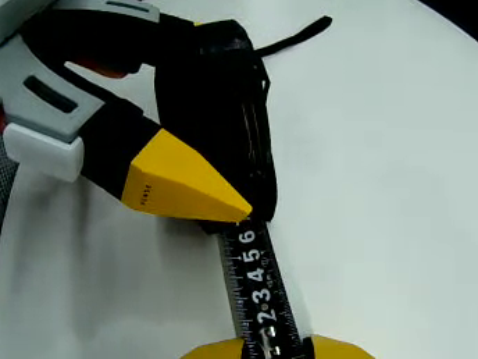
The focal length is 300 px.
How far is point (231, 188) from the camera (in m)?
0.120
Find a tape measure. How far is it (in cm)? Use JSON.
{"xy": [257, 297], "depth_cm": 11.3}
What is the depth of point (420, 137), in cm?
17.9
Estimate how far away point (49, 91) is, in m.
0.086
